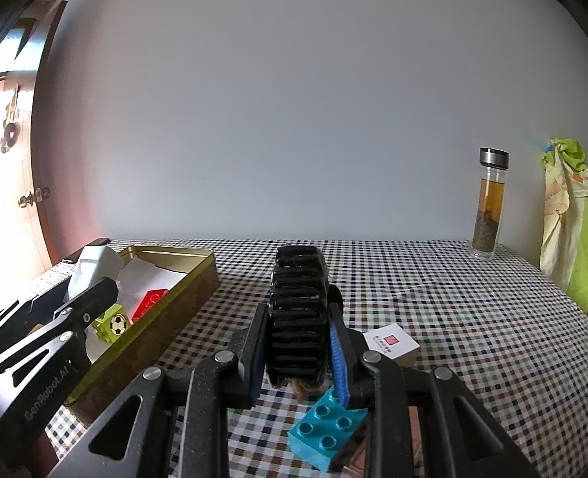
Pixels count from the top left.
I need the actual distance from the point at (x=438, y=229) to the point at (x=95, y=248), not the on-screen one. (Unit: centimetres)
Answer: 54.8
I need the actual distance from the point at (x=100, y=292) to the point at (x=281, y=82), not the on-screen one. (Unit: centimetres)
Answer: 45.0
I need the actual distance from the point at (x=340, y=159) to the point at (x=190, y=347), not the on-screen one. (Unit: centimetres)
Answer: 39.3
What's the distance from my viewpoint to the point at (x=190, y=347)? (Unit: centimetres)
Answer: 21.2
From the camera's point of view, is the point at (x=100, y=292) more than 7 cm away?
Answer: Yes
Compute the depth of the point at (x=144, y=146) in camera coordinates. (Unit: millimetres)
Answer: 476
